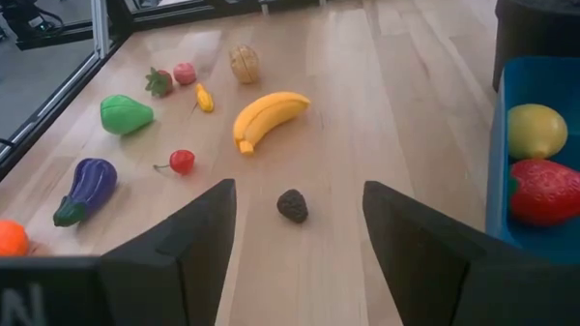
The red strawberry near (544,200) would fall on which page of a book spread, right or left, if the image is printed mirrored?
Answer: Left
To get the red strawberry near (544,200) out of the picture by the shortest sideways route, do I slide it right or left?
Answer: Right
